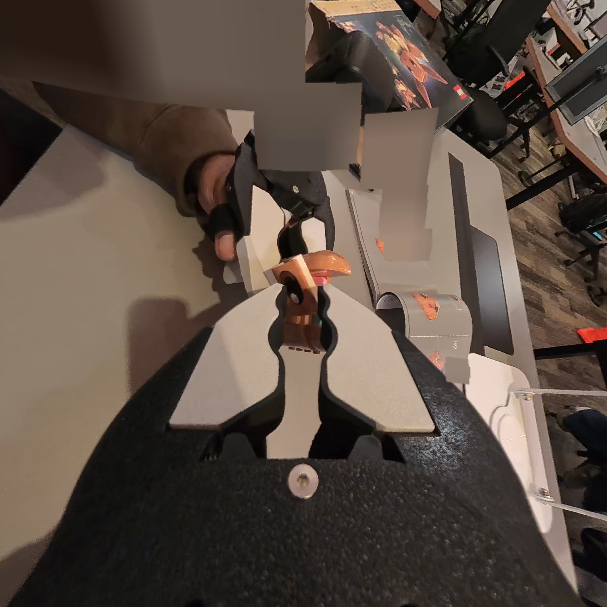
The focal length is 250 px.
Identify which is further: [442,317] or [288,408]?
[442,317]

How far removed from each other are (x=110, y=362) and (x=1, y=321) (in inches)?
3.05

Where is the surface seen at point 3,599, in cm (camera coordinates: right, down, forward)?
(-18.1, 17.9, 15.4)

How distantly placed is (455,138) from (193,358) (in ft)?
2.604

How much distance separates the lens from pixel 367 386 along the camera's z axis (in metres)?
0.074

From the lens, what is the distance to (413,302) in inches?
12.39

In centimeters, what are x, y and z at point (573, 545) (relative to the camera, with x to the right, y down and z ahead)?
(159.0, 142.4, 149.8)

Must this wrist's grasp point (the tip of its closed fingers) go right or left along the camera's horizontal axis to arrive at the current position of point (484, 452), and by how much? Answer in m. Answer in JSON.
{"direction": "right", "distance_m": 0.042}

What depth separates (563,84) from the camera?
4.014ft

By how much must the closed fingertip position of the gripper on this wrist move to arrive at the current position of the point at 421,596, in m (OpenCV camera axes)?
(0.018, 0.052, -0.107)

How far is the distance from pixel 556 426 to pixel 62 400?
8.814 ft

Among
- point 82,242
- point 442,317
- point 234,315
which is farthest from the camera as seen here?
point 442,317

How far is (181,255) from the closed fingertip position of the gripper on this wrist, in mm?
175

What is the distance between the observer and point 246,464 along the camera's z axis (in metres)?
0.052

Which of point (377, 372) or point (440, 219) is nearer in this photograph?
point (377, 372)

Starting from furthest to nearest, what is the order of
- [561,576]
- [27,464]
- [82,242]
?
1. [82,242]
2. [27,464]
3. [561,576]

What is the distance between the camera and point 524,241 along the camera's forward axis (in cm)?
256.6

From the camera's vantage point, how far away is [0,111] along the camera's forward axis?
30.0 centimetres

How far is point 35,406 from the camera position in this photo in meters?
0.184

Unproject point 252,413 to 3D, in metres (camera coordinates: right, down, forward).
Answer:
(-0.013, 0.029, 0.066)

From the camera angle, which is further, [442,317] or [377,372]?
[442,317]

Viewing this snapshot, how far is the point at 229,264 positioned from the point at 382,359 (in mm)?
151

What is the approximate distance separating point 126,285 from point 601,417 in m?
2.370

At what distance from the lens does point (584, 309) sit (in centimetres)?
270.2

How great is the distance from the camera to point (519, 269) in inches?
92.06

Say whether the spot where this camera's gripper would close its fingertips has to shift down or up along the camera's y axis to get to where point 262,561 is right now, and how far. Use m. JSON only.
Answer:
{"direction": "down", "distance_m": 0.049}

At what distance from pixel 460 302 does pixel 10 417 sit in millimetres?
467
